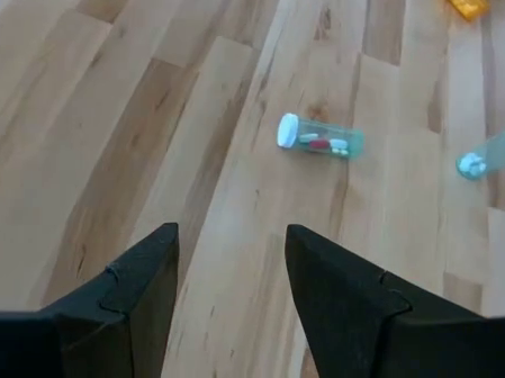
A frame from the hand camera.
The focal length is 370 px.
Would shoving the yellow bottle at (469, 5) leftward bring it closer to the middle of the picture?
yes
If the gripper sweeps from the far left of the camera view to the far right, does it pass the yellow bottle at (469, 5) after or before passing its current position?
after
